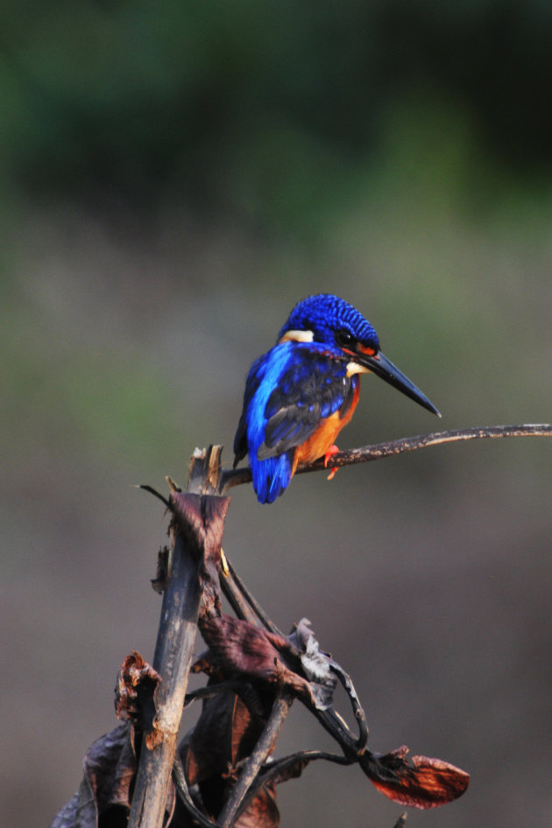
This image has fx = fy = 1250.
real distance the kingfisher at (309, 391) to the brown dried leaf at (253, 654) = 16.2 centimetres
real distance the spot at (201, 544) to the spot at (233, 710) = 7.6 centimetres
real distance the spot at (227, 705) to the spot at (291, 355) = 19.1 centimetres
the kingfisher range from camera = 60.9 centimetres
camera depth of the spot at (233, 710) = 50.7 centimetres
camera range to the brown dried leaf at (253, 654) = 48.8 centimetres
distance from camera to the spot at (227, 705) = 51.0 centimetres
